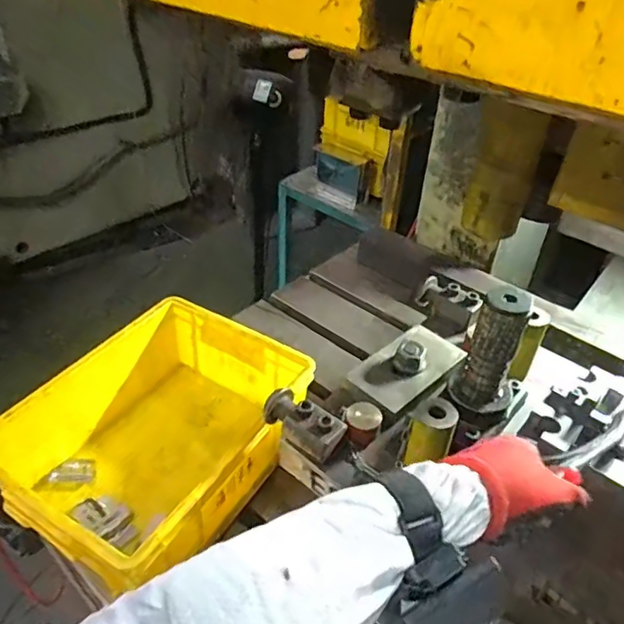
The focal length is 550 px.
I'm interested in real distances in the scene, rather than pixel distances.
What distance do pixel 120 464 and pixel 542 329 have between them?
0.56m

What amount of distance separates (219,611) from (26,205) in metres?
2.72

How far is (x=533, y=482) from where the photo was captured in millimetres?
377

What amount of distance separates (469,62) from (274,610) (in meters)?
0.26

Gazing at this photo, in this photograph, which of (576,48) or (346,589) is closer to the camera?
(576,48)

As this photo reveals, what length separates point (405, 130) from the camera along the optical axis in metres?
1.26

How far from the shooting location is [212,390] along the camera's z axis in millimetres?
838

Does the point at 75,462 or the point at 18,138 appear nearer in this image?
the point at 75,462

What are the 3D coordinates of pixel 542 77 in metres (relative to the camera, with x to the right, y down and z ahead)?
(0.070, -0.072, 0.168)

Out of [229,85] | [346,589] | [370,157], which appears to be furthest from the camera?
[229,85]

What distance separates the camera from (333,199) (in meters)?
1.66

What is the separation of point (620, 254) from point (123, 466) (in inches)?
43.26

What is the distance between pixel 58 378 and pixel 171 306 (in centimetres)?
19.6

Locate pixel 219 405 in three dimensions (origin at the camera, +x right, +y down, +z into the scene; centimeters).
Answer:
(-13.9, 14.1, 81.8)

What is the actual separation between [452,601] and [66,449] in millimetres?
582

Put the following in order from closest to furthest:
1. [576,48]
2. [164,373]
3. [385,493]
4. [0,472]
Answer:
[576,48] < [385,493] < [0,472] < [164,373]

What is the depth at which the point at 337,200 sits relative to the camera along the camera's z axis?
1663 mm

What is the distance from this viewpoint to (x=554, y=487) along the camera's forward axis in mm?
392

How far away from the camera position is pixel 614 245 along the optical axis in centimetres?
117.8

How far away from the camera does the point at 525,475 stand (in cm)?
37.7

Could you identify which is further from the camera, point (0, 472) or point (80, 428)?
point (80, 428)

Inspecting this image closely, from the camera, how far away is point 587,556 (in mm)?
509

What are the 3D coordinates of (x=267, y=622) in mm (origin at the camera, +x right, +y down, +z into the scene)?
(-22, 153, 270)
